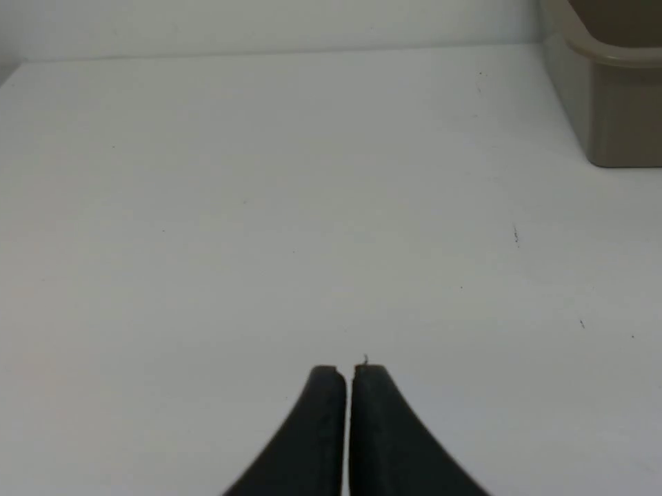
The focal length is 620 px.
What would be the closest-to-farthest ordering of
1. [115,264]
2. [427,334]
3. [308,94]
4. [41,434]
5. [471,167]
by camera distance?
1. [41,434]
2. [427,334]
3. [115,264]
4. [471,167]
5. [308,94]

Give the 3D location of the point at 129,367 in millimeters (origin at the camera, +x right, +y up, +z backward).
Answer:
(-94, -56, -291)

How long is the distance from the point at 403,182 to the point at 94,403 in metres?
0.22

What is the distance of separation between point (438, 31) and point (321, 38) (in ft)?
0.34

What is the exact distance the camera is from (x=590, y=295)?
31.7cm

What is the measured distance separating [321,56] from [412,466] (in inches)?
19.74

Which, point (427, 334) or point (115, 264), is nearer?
point (427, 334)

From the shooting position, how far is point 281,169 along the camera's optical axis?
0.41 metres

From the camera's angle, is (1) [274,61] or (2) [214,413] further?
(1) [274,61]

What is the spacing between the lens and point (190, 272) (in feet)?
1.11

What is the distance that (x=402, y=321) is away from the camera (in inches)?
12.10

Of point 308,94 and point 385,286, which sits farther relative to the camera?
point 308,94

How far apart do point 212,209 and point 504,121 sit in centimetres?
21.8

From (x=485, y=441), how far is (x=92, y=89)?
41.2 centimetres

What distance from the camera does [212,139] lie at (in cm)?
44.1

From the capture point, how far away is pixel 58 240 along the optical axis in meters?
0.36

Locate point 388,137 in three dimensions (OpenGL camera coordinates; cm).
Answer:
(4.0, 7.8, -43.8)

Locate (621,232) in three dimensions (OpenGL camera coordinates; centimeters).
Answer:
(16.3, 0.9, -35.1)

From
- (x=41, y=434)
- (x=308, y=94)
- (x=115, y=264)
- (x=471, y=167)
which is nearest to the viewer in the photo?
(x=41, y=434)

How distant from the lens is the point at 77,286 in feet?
1.09

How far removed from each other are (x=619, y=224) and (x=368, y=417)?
0.31m

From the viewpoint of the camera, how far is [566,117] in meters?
0.45

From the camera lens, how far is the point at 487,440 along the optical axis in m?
0.26
